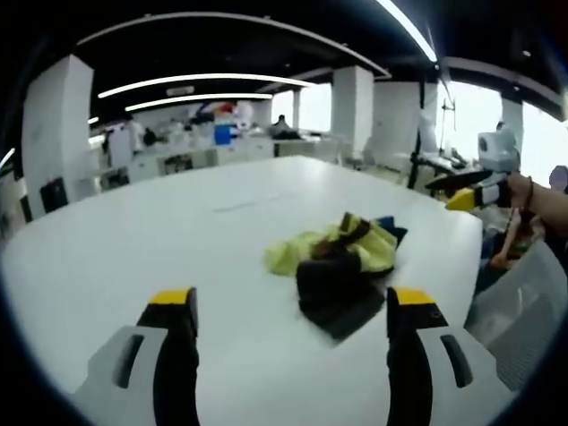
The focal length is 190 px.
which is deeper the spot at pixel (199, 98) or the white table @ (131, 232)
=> spot at pixel (199, 98)
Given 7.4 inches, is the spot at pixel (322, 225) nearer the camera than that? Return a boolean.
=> False
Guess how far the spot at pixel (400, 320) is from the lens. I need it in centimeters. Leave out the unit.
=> 6.9
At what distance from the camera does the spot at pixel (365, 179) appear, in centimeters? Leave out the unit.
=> 80.3
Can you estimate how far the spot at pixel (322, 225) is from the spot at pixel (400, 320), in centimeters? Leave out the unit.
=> 36.4
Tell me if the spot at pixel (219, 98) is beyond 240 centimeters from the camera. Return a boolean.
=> True
